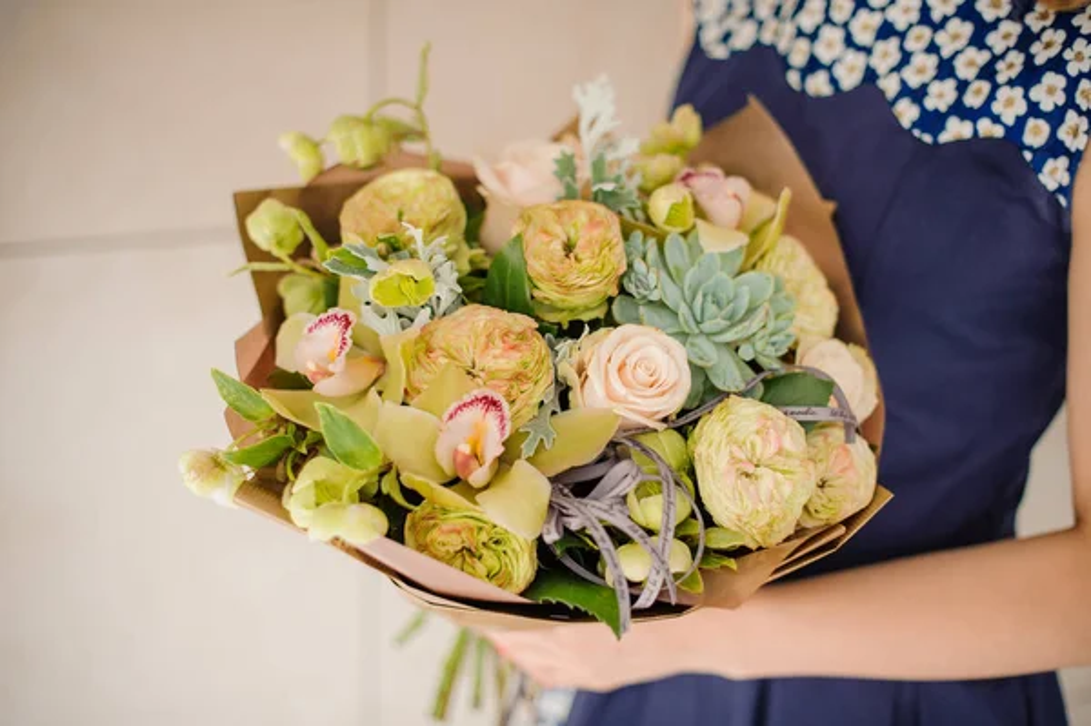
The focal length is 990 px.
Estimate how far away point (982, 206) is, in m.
0.619
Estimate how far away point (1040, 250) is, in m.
0.601
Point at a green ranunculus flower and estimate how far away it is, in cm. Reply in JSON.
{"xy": [751, 470], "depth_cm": 44.1}
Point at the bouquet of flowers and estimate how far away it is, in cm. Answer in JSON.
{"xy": [551, 364], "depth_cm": 45.1}
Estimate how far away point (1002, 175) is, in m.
0.612
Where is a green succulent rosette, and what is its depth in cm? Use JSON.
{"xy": [708, 310], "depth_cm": 48.4}
